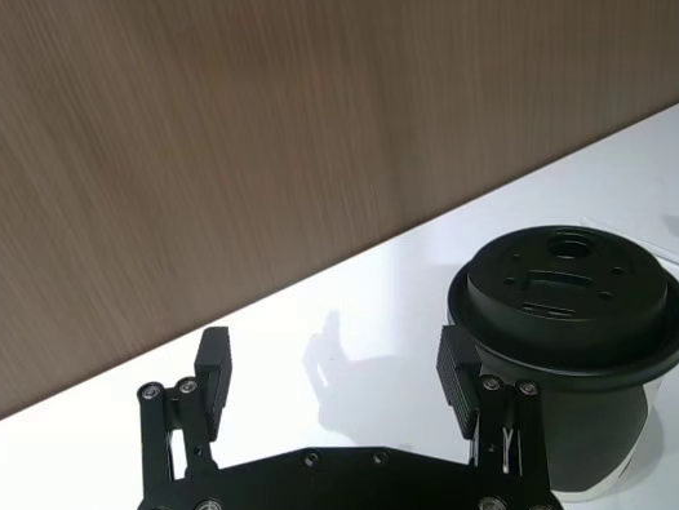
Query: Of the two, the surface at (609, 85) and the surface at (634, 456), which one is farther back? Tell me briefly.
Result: Farther: the surface at (609, 85)
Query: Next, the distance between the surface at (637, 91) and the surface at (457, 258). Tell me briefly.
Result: Straight line: 12.1 in.
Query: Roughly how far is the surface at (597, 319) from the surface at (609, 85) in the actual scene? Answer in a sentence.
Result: My estimate is 17.4 in.
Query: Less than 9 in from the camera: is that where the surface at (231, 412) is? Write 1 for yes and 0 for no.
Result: 0
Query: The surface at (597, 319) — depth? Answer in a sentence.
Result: The depth is 6.7 in.
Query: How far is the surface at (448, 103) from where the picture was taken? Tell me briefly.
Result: Roughly 17.0 in from the viewpoint.
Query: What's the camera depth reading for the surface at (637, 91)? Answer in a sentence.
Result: The surface at (637, 91) sits about 21.3 in away.
